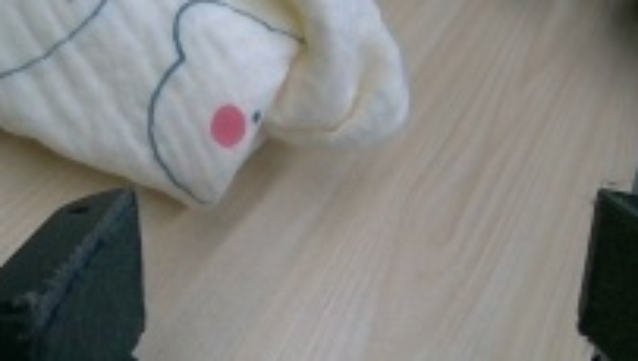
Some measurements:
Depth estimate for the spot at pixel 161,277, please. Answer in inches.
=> 6.2 inches
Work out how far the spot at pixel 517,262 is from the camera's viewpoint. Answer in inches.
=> 9.2 inches
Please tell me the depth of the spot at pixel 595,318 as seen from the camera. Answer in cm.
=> 9.9 centimeters
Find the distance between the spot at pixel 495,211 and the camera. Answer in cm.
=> 23.9 centimeters
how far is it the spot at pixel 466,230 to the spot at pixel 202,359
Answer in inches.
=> 4.2 inches
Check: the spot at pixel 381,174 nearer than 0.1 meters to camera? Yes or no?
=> no
